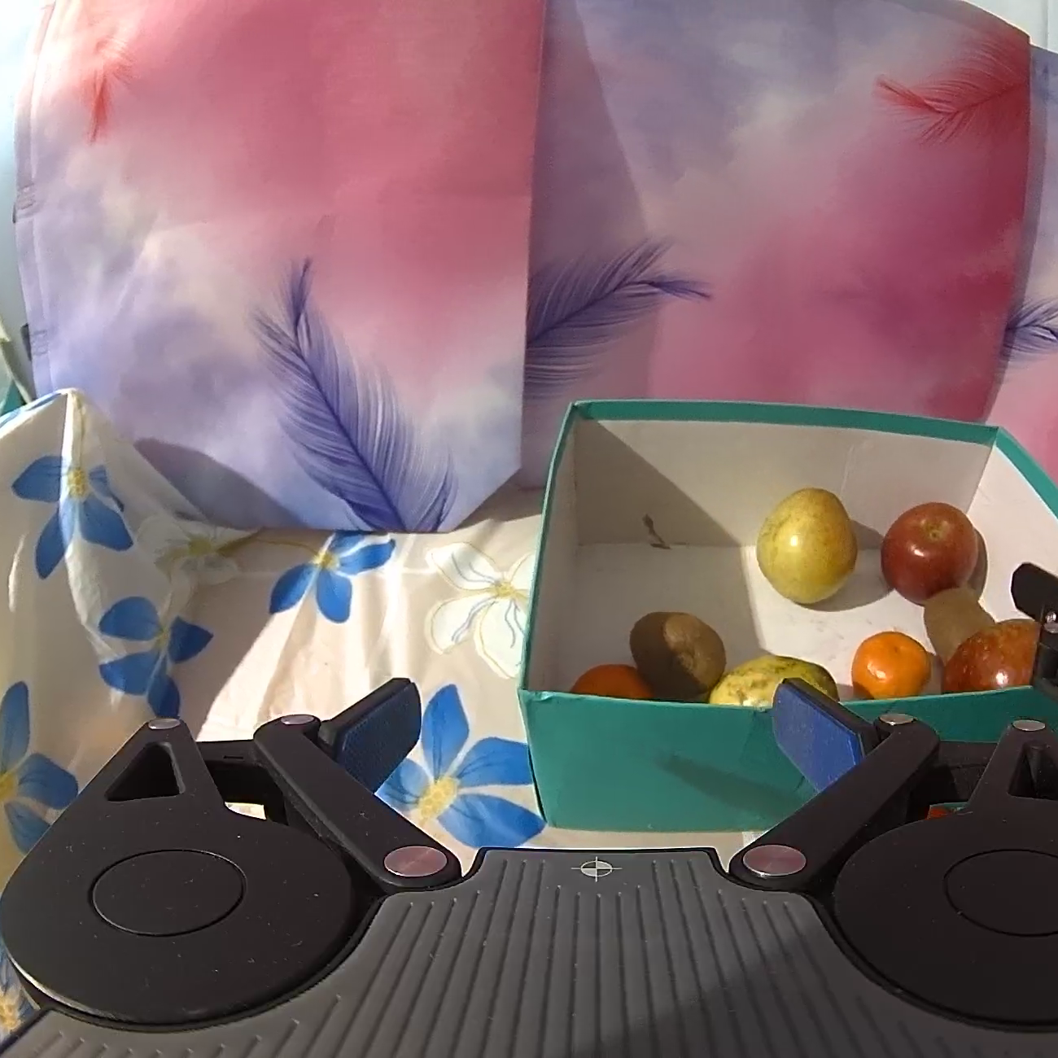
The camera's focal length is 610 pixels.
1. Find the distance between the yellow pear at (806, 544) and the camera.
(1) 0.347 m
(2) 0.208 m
(1) 0.347 m
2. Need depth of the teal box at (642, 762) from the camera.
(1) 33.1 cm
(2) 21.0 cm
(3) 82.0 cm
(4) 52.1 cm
(2) 21.0 cm
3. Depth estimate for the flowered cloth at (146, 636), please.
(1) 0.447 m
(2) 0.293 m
(2) 0.293 m
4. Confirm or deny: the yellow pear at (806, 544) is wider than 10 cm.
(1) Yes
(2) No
(2) No
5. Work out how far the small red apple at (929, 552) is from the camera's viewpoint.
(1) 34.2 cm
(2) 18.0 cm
(1) 34.2 cm
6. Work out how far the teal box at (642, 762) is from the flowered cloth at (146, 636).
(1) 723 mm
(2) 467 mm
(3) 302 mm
(3) 302 mm
